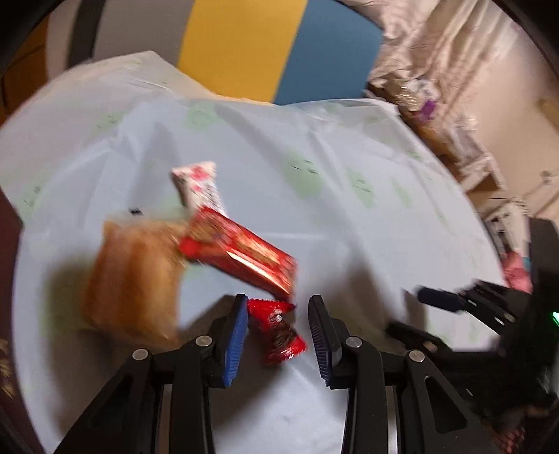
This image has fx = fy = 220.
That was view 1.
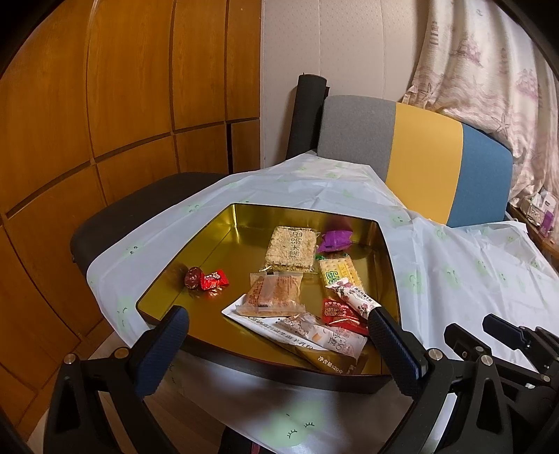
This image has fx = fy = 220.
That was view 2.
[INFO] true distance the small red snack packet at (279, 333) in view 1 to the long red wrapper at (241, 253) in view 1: 4.9cm
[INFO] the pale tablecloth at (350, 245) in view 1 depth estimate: 18.7cm
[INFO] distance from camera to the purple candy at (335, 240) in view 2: 33.2cm
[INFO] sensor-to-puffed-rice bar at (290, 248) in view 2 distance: 33.1cm
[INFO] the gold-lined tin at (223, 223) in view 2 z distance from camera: 38.7cm
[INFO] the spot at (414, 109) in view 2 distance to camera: 74.0cm
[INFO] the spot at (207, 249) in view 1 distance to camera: 11.5cm
